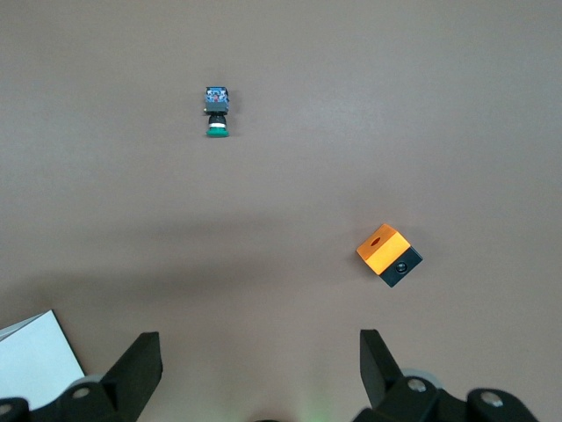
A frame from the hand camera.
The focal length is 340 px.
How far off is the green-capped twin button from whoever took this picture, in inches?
No green-capped twin button in view

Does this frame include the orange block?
Yep

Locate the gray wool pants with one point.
Not visible

